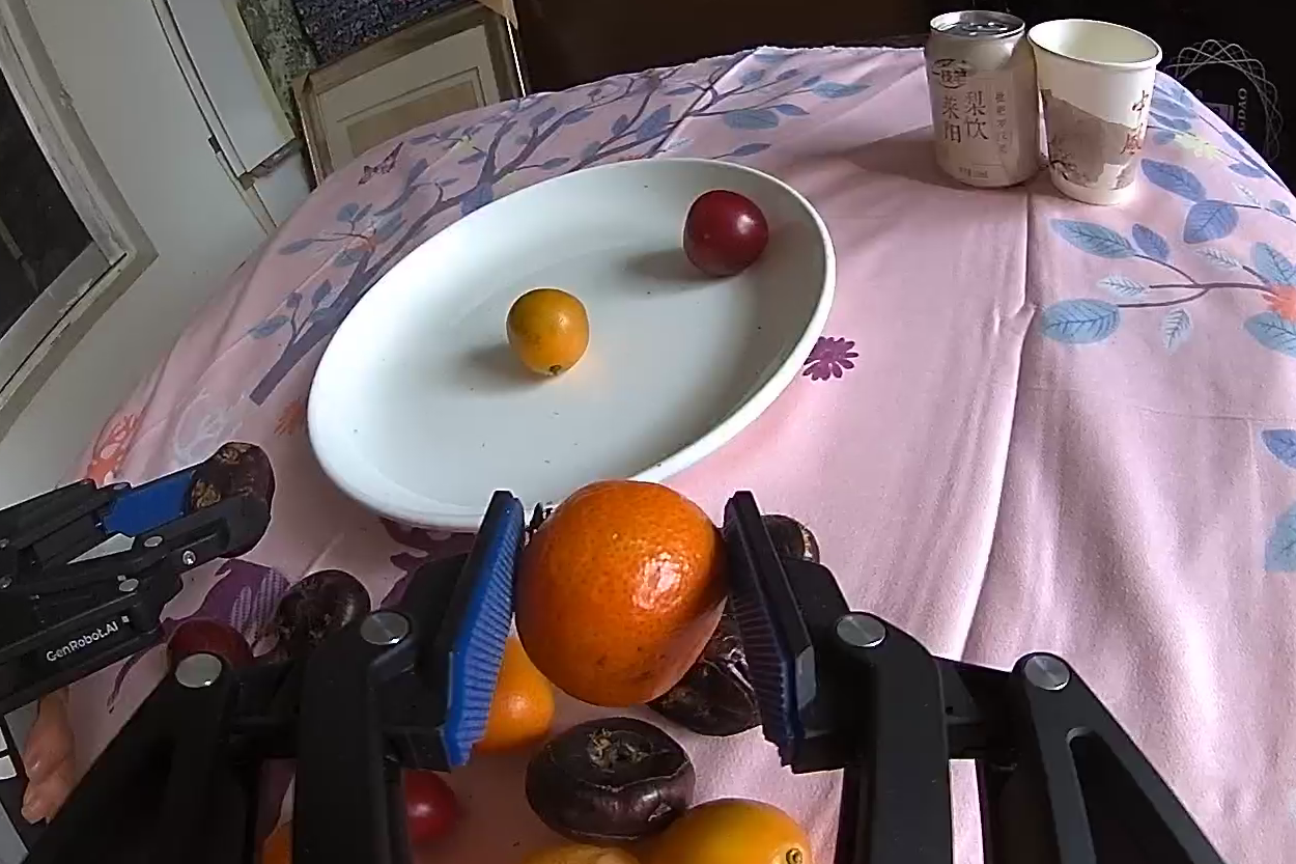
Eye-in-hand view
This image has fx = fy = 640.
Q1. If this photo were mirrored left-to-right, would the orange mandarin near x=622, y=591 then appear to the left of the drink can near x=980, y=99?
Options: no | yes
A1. no

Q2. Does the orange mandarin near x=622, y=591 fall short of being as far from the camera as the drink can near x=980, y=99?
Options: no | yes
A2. yes

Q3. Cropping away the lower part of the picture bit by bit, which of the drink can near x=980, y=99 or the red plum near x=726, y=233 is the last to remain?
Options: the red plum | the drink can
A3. the drink can

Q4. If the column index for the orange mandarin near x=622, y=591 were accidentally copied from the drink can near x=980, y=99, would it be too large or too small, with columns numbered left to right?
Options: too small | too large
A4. too large

